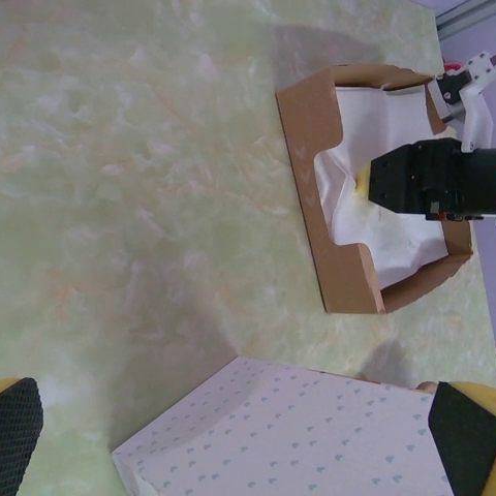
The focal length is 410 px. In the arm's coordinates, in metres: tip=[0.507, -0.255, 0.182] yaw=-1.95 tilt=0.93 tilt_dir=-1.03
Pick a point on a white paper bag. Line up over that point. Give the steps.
White paper bag: pixel (267, 429)
Going straight down, the gripper lands at: (45, 340)
Offset right in the image ~ 0.091 m
Offset up in the image ~ -0.042 m
Image right, in the arm's axes = (cos(yaw), sin(yaw)) = (cos(-1.95), sin(-1.95)) = (-0.370, -0.929)
Image up, in the arm's axes = (-sin(yaw), cos(yaw)) = (0.929, -0.370)
Move = offset right * image right + offset up * image up = 0.091 * (-0.370, -0.929) + (-0.042) * (0.929, -0.370) = (-0.073, -0.069) m
New position = tip + move = (0.507, -0.255) + (-0.073, -0.069) = (0.434, -0.324) m
Length of the move = sqrt((-0.073)**2 + (-0.069)**2) = 0.100 m
Lined up before moving (within 0.02 m)? 0.100 >= 0.02, so no
